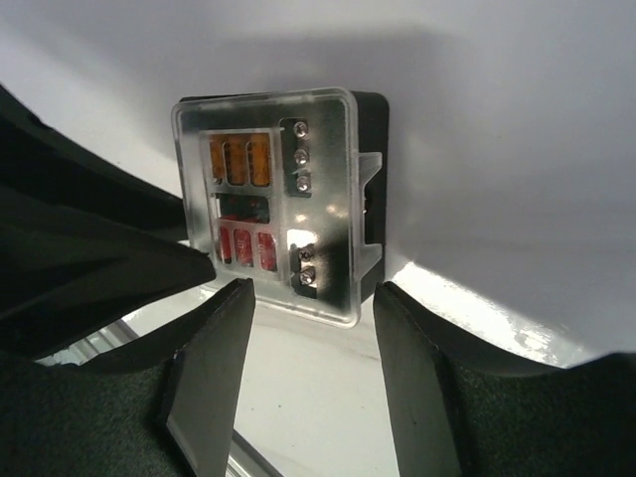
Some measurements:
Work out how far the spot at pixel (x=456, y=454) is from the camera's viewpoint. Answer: Roughly 67mm from the viewpoint.
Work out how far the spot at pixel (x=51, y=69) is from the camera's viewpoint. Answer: Roughly 287mm from the viewpoint.
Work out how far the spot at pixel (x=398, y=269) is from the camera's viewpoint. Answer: Roughly 168mm from the viewpoint.
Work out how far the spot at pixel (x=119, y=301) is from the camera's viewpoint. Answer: Roughly 155mm from the viewpoint.
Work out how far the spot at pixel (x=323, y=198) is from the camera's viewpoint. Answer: Roughly 137mm from the viewpoint.
